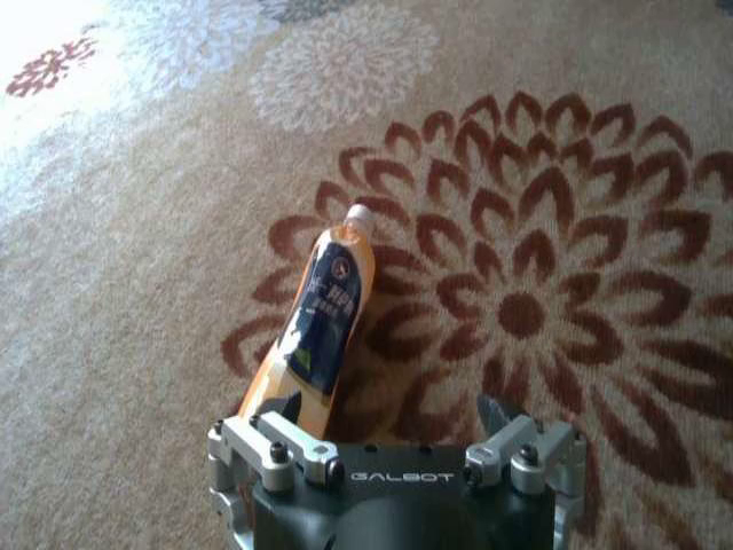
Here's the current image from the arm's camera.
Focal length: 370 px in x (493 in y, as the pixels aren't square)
What distance is there between pixel (x=441, y=164) and the orange bottle seen at (x=318, y=315) (mm)? Roughly is fine.
Answer: 244 mm
the depth at the orange bottle seen at (x=318, y=315) (mm)? Roughly is fine.
Answer: 307 mm
Let me know the depth of pixel (x=548, y=252). Answer in mm. Roughly is fine.
Answer: 368 mm
For this image, determine the depth of pixel (x=141, y=502). Answer in mm. Roughly is fine.
Answer: 318 mm
please estimate depth for pixel (x=537, y=154)
Answer in mm. Roughly is fine.
Answer: 442 mm
